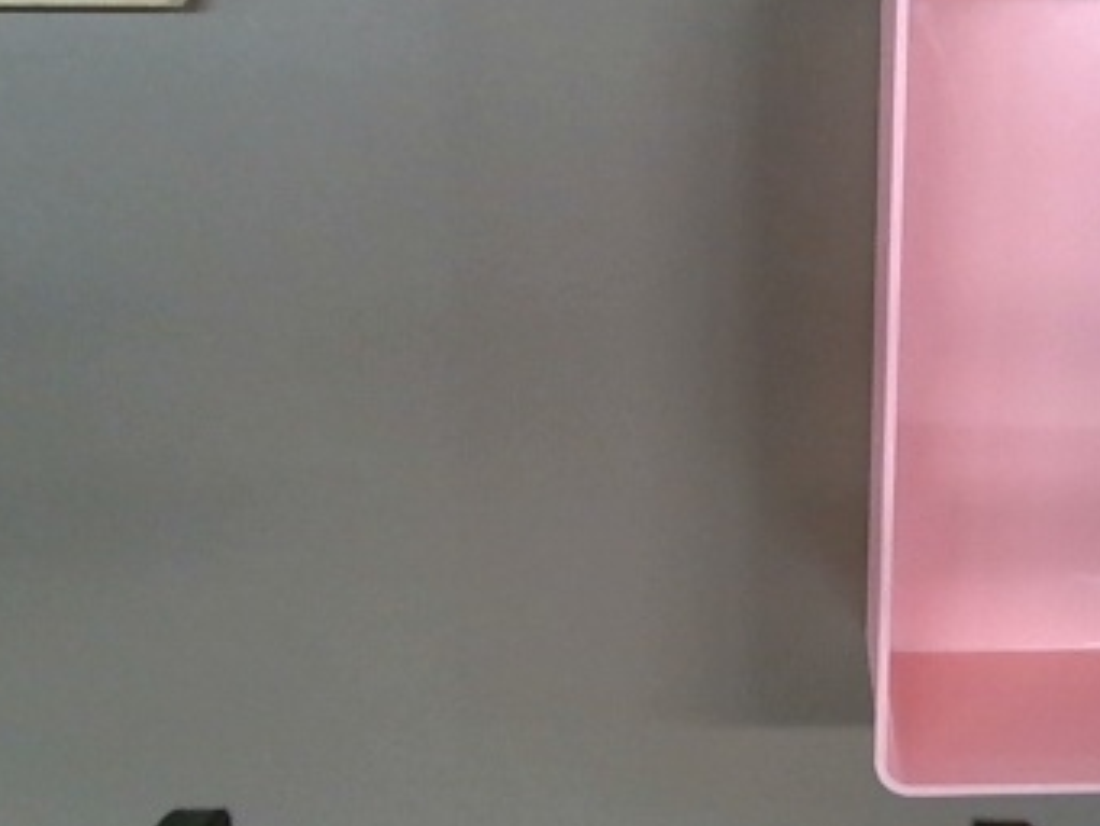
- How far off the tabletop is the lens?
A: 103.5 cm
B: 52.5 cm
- B
